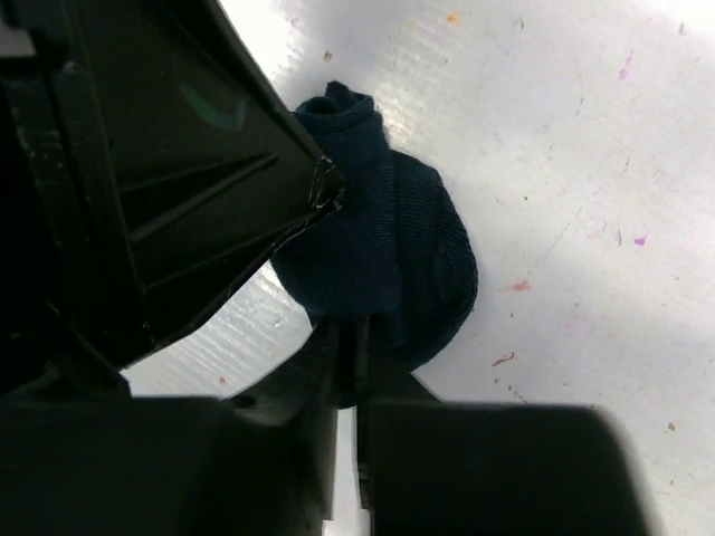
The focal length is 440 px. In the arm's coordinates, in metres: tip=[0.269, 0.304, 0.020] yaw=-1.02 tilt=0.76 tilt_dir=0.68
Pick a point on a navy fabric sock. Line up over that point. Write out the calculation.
Navy fabric sock: pixel (391, 259)
Going straight down, the gripper lands at: (356, 312)
Gap right in the image ≈ 0.014 m
Gap up in the image ≈ 0.022 m
Image right, in the arm's axes = (cos(yaw), sin(yaw)) = (cos(-1.02), sin(-1.02)) = (0.523, -0.852)
Image up, in the arm's axes = (-sin(yaw), cos(yaw)) = (0.852, 0.523)
Move = gap right · image right + gap up · image up = 0.014 · (0.523, -0.852) + 0.022 · (0.852, 0.523) = (0.026, 0.000) m
New position = tip + move = (0.269, 0.304) + (0.026, 0.000) = (0.295, 0.304) m
Length of the move = √(0.026² + 0.000²) = 0.026 m
Already lined up (within 0.02 m)? 0.026 ≥ 0.02, so no
